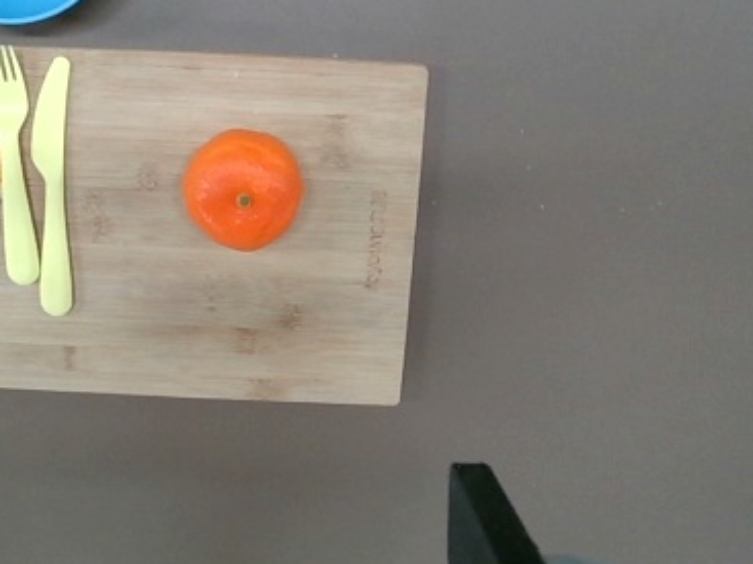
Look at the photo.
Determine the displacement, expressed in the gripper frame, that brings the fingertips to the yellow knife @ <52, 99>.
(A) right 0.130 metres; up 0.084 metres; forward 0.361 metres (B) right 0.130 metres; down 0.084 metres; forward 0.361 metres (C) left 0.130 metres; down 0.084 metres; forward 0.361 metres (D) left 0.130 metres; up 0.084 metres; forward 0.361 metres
D
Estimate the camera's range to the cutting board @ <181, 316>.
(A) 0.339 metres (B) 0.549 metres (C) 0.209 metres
B
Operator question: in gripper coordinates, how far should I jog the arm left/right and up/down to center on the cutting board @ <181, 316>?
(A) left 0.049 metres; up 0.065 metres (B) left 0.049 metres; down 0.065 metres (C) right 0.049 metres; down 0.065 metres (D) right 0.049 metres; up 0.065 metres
B
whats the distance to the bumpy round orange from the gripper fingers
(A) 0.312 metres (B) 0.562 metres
A
